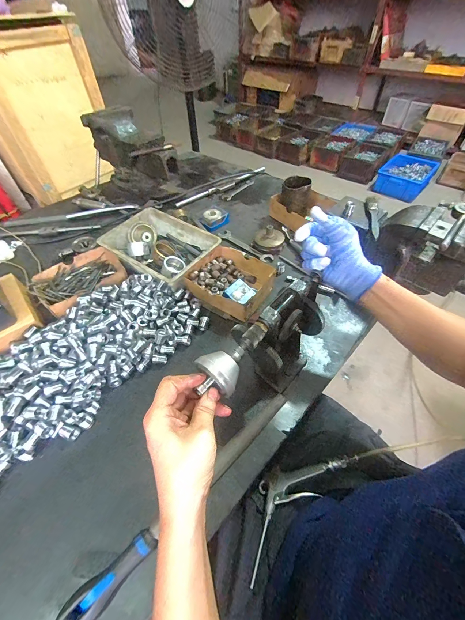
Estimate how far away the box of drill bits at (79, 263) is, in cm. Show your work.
Endpoints: (41, 302), (118, 258)
Real span ≈ 19.4 cm
Span in the image = √((118 − 41)² + (302 − 258)²) = 89 px
Focal length ≈ 270 px
Distance = focal length × real span ÷ span in the image = 270 × 19.4 ÷ 89 = 58.9 cm
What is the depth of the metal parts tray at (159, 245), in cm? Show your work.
Endpoints: (97, 242), (221, 240)
Real span ≈ 29.6 cm
Span in the image = √((221 − 97)² + (242 − 240)²) = 124 px
Distance = focal length × real span ÷ span in the image = 270 × 29.6 ÷ 124 = 64.5 cm
